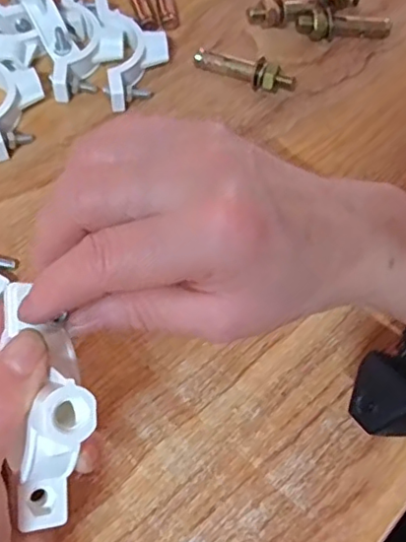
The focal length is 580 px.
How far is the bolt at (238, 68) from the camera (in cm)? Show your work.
Endpoints: (193, 65), (295, 79)
Actual span ≈ 6.7 cm
Span in pixels = sqrt((295 - 193)^2 + (79 - 65)^2) = 103 px
Depth = focal length * actual span / span in pixels = 580 * 6.7 / 103 = 37.7 cm
